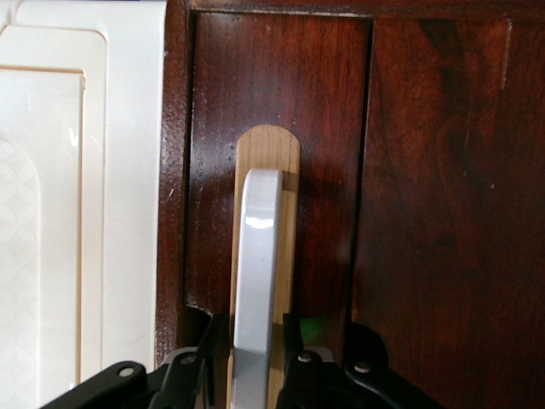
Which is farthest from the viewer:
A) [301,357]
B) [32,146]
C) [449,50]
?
[32,146]

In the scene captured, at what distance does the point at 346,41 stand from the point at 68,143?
139 millimetres

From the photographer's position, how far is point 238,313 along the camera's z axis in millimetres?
129

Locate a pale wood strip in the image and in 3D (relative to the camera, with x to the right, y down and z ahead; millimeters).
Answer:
(268, 145), at (-3, -29, 148)

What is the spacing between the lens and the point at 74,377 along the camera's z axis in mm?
173

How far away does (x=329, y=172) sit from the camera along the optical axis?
15.0cm

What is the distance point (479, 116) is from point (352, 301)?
0.10 m

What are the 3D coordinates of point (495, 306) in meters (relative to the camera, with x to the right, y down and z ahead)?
(0.102, 0.045, 0.152)

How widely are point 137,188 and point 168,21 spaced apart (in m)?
0.08

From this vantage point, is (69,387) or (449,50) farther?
(69,387)

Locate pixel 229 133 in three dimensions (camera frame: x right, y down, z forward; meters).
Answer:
(-0.021, -0.035, 0.153)

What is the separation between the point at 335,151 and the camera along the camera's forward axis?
149 mm

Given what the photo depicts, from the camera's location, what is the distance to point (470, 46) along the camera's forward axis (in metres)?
0.14

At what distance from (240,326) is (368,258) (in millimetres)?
66

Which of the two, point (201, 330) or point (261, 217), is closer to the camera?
point (261, 217)

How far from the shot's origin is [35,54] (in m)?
0.16

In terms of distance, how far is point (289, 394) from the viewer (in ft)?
0.29

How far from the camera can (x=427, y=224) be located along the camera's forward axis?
0.491ft
